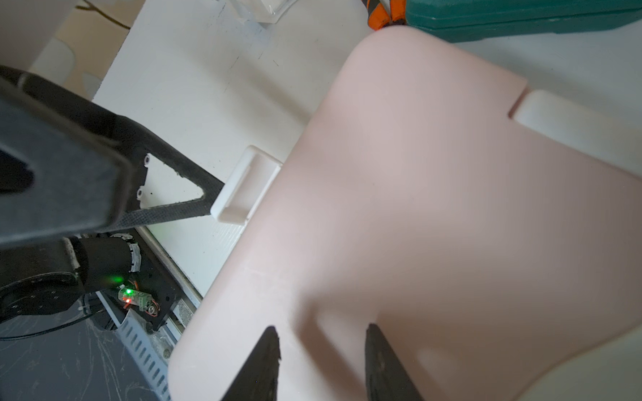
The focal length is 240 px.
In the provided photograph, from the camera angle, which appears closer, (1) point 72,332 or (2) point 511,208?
(2) point 511,208

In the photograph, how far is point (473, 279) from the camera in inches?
3.58

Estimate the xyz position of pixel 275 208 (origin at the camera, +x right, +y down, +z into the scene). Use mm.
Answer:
(-22, 4, 118)

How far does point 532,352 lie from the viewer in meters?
0.09

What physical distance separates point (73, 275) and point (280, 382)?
28.1 cm

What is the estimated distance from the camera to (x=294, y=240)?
113 millimetres

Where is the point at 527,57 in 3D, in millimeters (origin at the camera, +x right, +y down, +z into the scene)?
(190, -123, 229)

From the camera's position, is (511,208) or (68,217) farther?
(511,208)

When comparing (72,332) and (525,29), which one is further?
(72,332)

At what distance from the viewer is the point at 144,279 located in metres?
0.32

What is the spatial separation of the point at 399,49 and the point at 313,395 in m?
0.15

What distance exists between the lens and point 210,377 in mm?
116

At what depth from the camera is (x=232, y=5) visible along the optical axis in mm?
329

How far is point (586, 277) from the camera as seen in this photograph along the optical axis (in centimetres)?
8.5

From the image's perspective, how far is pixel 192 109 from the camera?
0.33 m

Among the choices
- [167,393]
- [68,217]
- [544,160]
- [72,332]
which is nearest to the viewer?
[68,217]

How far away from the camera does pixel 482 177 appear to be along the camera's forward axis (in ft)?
0.31

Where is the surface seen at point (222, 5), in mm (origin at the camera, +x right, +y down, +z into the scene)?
(-136, -251, 334)

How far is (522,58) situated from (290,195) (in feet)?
0.86

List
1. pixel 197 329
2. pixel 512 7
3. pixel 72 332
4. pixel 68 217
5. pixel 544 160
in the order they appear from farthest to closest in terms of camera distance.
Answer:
1. pixel 72 332
2. pixel 512 7
3. pixel 197 329
4. pixel 544 160
5. pixel 68 217

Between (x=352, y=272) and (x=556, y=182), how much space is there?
81 millimetres

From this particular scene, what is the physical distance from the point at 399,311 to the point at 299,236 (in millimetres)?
51
